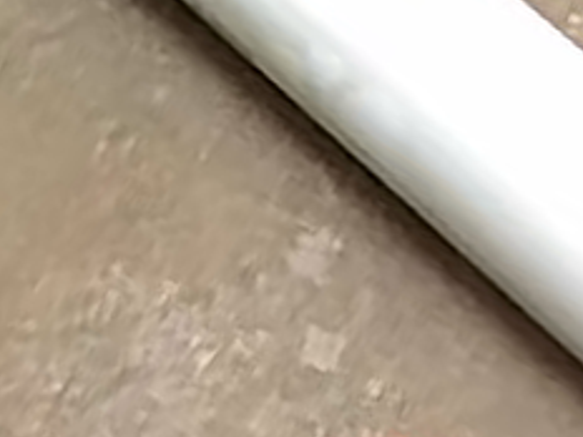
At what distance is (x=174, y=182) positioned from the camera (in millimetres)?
581

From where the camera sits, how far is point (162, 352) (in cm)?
56.1

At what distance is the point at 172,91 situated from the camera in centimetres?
59.3

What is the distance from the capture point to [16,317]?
0.570 m

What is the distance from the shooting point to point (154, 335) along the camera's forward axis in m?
0.563

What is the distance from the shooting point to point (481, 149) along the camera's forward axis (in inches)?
20.24

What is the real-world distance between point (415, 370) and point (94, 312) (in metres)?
0.115

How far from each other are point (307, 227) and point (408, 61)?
0.077 m

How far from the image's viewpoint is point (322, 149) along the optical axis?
57.8cm

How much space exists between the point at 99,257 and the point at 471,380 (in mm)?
139

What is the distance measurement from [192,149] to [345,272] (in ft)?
0.241

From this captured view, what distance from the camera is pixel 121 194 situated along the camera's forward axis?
1.910 feet

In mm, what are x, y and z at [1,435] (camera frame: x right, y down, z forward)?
(-99, 74, 558)

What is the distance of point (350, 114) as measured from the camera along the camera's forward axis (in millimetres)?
519

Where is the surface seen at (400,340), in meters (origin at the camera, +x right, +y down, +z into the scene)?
(0.038, 0.042, 0.553)

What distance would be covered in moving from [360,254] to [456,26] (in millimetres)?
87

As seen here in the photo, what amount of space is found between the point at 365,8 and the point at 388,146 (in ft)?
0.163

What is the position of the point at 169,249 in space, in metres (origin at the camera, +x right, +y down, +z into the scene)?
(-0.043, 0.011, 0.573)
